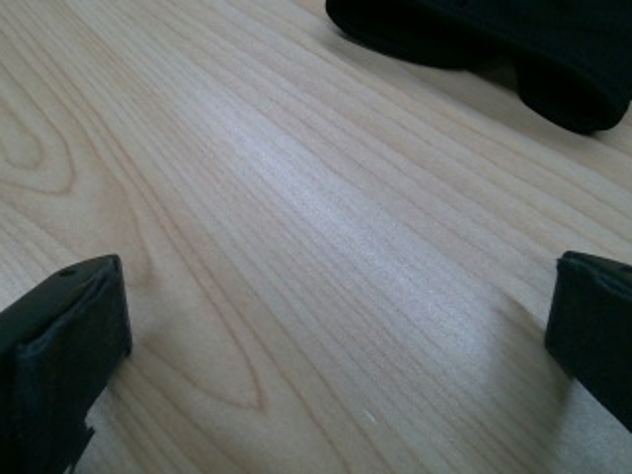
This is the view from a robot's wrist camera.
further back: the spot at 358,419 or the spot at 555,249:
The spot at 555,249
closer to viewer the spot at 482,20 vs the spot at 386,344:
The spot at 386,344
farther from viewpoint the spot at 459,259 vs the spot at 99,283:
The spot at 459,259
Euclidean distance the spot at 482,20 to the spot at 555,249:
7 centimeters
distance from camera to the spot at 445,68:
14 centimeters
